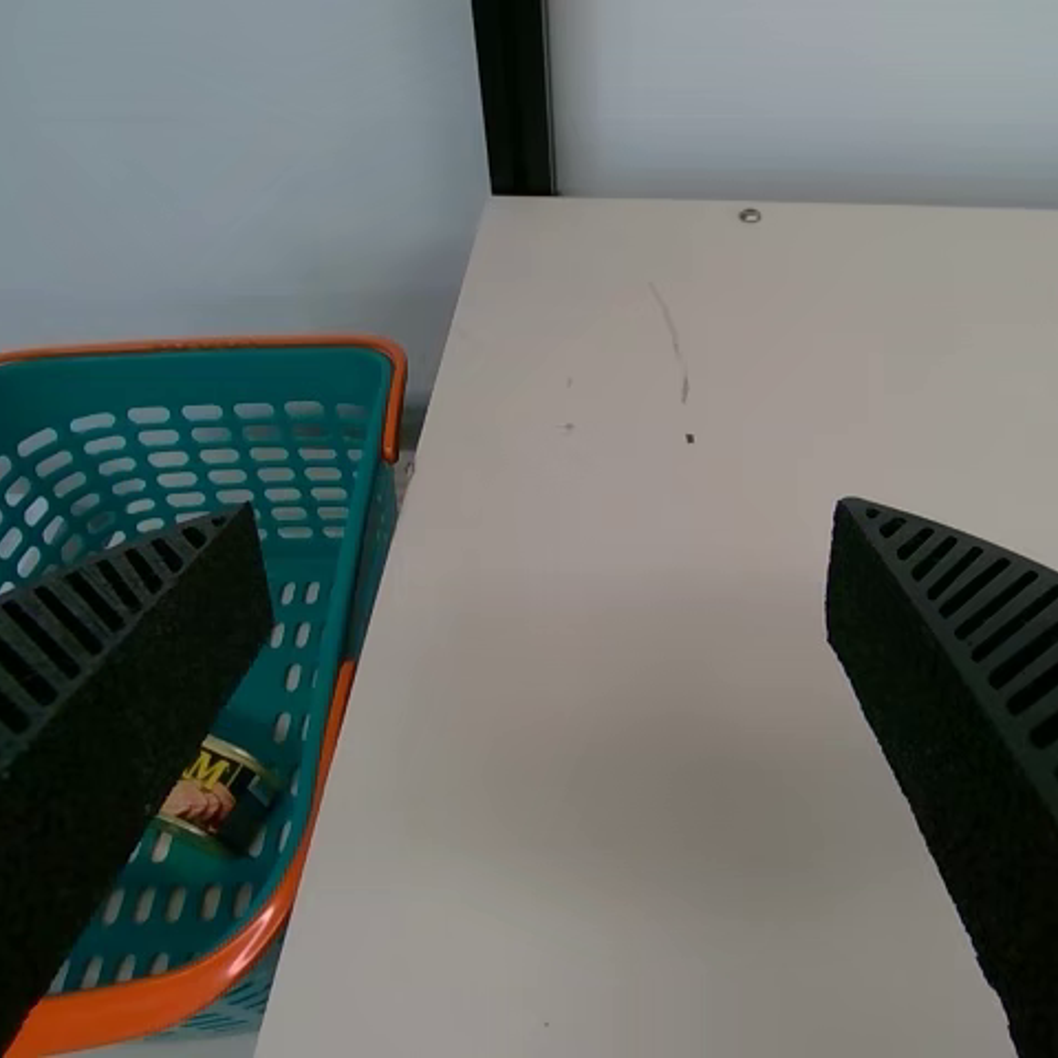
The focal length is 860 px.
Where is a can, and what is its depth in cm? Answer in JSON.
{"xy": [217, 805], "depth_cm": 47.2}
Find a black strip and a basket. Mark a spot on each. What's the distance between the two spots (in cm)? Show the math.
Black strip: at (516, 133), depth ≈ 53.2 cm
Basket: at (40, 457), depth ≈ 54.1 cm
Gap in the image plane ≈ 36.4 cm
Depth gap = 54.1 - 53.2 = 0.9 cm
Distance = √(gap in the image plane² + depth gap²) = √(36.4² + 0.9²) = 36.4 cm
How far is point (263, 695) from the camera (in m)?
0.576
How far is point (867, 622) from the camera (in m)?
0.116
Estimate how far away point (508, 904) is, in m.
0.271
